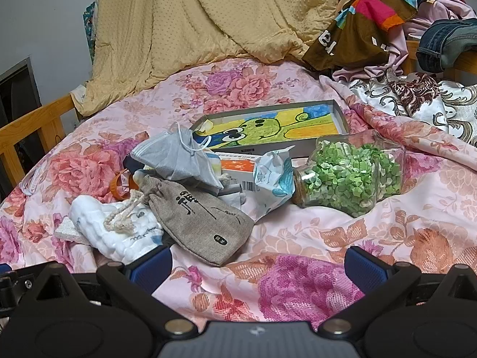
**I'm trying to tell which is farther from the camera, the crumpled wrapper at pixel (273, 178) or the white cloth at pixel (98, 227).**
The crumpled wrapper

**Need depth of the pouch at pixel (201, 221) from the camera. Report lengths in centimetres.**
27.9 centimetres

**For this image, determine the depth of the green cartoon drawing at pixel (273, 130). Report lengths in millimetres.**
625 millimetres

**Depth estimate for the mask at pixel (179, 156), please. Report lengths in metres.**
0.318 metres

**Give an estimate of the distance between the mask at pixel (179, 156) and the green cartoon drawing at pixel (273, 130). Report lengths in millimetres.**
345 millimetres

